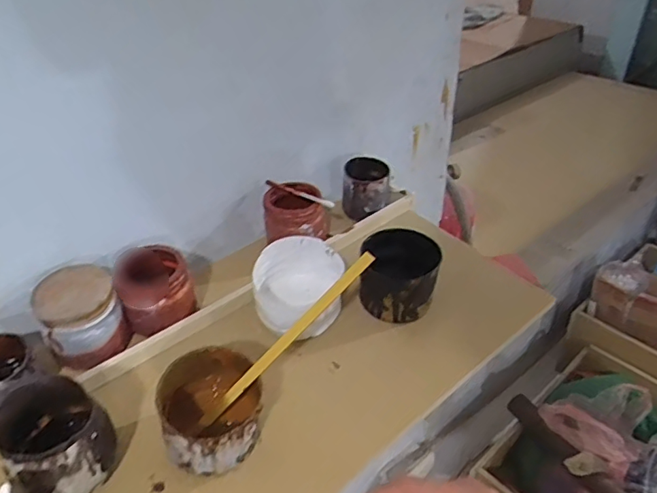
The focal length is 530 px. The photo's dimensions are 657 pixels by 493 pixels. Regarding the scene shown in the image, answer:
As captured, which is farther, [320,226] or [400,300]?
[320,226]

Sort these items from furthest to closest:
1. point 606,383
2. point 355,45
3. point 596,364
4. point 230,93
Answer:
point 596,364, point 606,383, point 355,45, point 230,93

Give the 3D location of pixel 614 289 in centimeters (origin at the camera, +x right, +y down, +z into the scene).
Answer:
(65.0, 9.7, 121.5)

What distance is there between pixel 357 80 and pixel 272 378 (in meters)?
0.32

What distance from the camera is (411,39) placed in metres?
0.58

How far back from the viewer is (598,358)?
1.27 metres

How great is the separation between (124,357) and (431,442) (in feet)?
2.93

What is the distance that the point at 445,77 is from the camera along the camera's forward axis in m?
0.63

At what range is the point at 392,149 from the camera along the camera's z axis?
0.63 metres

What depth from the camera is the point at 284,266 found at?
1.499 feet

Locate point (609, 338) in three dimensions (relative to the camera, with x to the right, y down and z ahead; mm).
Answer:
(646, 210, 1227)

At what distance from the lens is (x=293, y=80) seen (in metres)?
0.51

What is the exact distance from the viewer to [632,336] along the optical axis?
46.99 inches

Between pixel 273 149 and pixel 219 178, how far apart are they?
0.06m

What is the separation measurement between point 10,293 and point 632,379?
1.25 m

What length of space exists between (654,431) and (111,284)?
3.709ft

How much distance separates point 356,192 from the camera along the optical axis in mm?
528

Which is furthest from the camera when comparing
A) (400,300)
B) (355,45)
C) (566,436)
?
(566,436)

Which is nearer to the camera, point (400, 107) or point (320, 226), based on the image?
point (320, 226)

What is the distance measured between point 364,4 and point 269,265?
268mm

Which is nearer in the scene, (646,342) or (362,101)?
(362,101)

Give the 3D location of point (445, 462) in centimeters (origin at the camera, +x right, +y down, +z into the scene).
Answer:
(31.5, 58.2, 144.1)

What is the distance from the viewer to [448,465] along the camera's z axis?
1.44 meters
